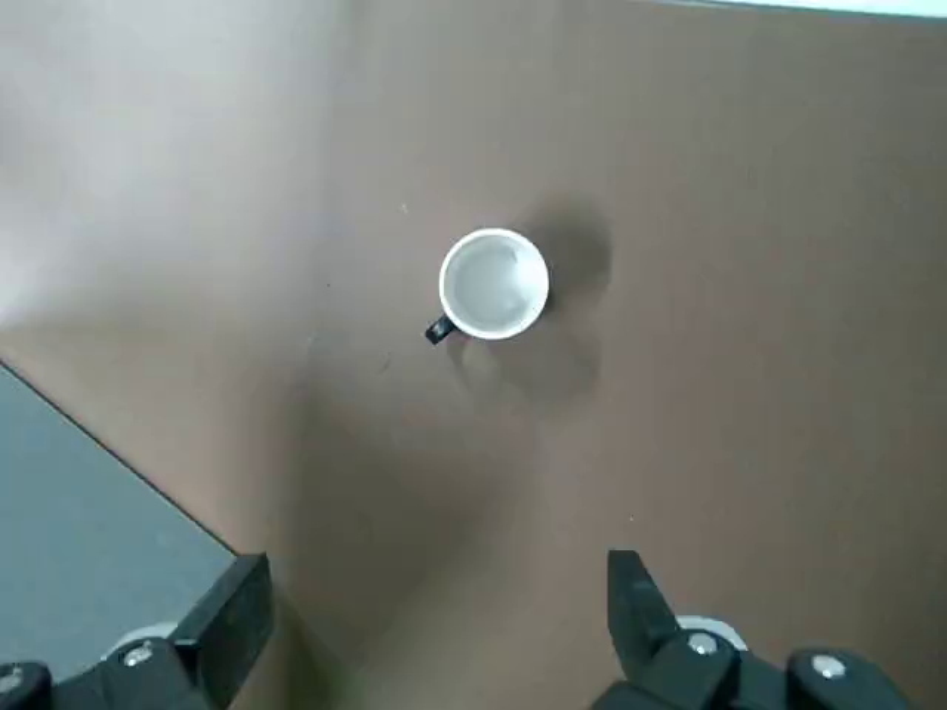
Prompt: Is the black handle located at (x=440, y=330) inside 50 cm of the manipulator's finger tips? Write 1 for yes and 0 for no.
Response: 1

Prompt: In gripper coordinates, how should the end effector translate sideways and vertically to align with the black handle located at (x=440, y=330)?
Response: left by 2.5 cm / up by 3.6 cm

